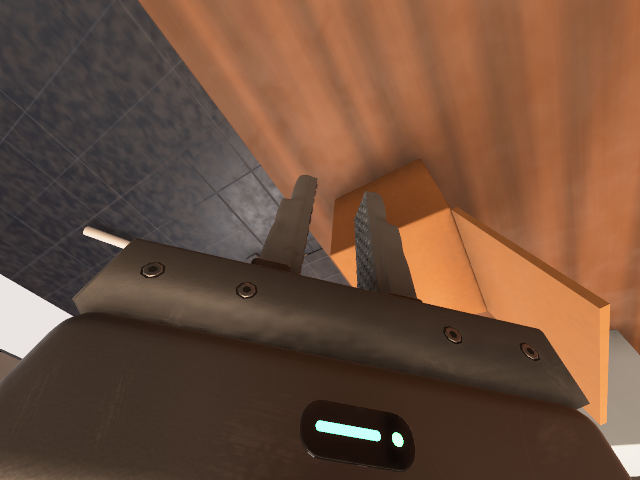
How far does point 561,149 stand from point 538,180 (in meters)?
0.032

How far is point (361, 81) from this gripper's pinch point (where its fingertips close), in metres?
0.144

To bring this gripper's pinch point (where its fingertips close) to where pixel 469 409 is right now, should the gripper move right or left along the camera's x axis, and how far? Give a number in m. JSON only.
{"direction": "right", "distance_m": 0.019}

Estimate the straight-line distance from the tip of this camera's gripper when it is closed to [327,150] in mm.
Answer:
139

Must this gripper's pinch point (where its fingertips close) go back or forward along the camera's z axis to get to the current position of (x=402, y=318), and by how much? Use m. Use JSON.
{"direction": "back", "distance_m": 0.086}

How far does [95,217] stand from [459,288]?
68.67 inches

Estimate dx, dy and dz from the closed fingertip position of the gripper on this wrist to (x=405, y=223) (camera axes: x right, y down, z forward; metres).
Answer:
(0.056, 0.011, 0.052)

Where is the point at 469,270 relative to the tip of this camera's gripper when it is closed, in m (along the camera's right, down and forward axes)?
(0.116, 0.049, 0.072)

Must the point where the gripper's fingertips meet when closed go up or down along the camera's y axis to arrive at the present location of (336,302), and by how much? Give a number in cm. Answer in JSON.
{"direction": "down", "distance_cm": 3.8}

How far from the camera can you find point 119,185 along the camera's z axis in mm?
1255

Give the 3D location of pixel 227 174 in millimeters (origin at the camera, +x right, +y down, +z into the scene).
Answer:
(-410, -291, 1174)

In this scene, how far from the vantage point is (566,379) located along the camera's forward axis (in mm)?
62

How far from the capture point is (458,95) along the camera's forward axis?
23.2 centimetres

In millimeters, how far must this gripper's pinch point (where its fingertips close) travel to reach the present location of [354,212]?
109

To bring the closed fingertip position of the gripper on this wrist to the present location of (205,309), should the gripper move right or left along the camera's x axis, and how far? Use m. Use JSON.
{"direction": "left", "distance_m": 0.033}

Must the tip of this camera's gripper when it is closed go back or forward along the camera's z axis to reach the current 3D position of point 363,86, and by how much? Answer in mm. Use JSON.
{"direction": "forward", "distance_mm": 83}

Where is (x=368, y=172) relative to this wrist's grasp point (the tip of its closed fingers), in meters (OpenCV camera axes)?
(0.042, -0.049, 0.131)

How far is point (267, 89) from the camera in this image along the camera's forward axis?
0.793 feet

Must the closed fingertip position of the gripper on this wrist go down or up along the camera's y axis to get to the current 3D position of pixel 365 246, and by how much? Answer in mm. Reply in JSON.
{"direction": "down", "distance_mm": 26}

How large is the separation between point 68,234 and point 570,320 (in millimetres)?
2038
